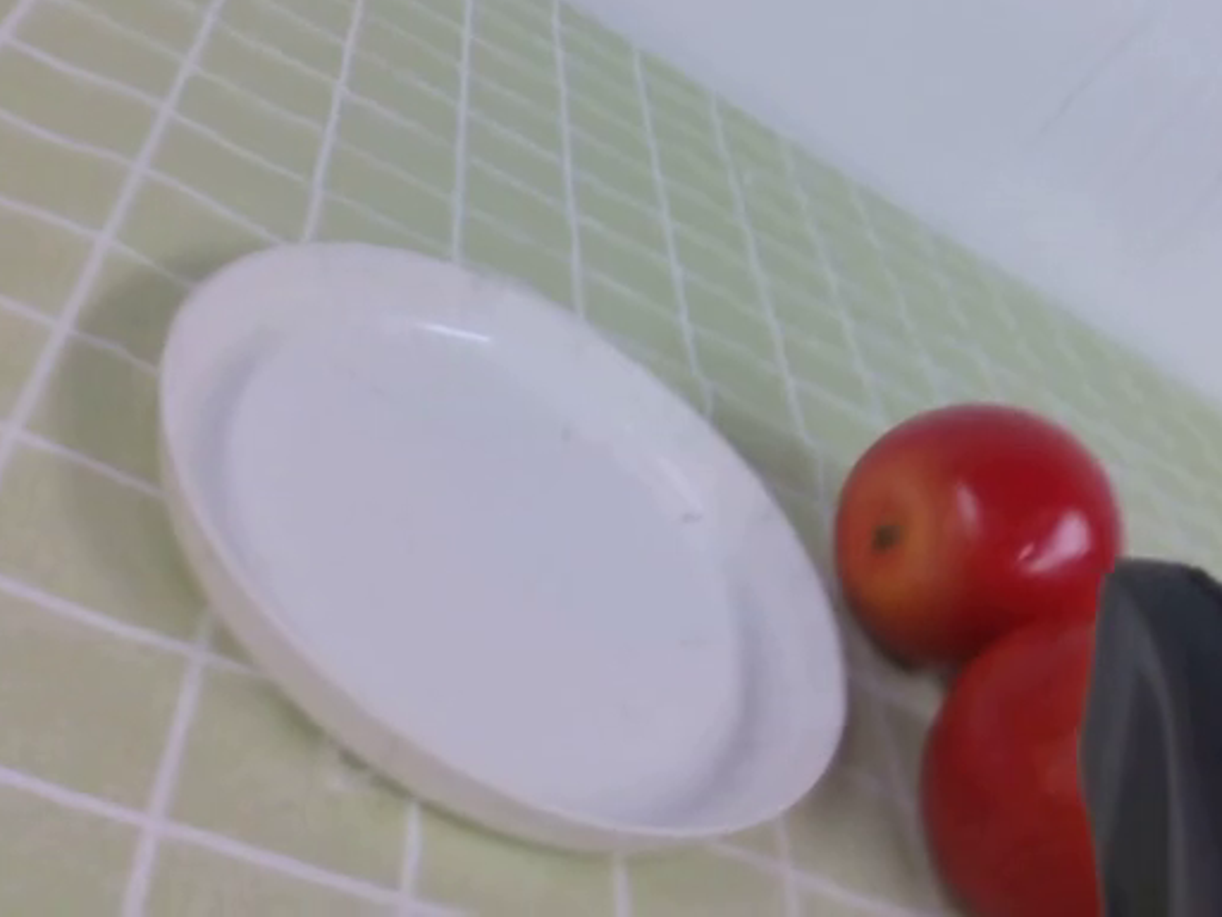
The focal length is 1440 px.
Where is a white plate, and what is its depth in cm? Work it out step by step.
Position in the image: (488, 536)
Opposite edges: (181, 307), (798, 801)
Apparent size = √((798 - 181)² + (801 - 307)²) = 790 px
True size ≈ 17.7 cm
Distance from the camera = focal length · true size / apparent size = 1440 · 17.7 / 790 = 32.3 cm
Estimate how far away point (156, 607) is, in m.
0.283
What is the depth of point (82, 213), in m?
0.366
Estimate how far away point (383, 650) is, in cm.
30.6
